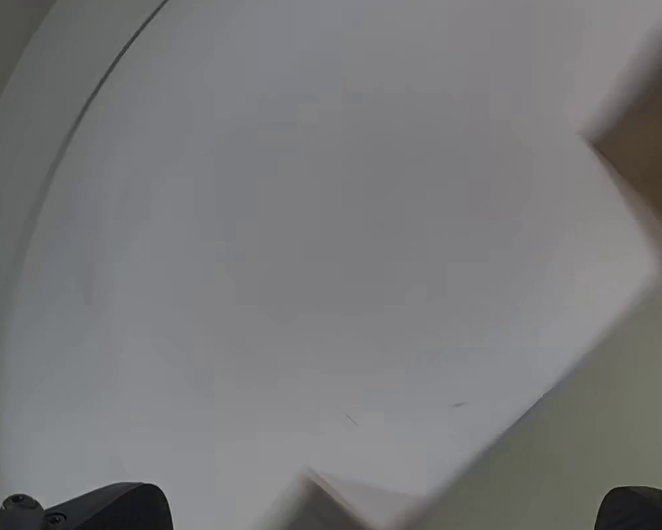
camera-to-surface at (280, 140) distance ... 4.6ft
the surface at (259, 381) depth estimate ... 4.6ft
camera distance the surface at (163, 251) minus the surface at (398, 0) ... 1.1ft
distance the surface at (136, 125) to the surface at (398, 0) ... 4.5ft
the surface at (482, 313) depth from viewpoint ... 3.6ft
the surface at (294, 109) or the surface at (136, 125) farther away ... The surface at (136, 125)
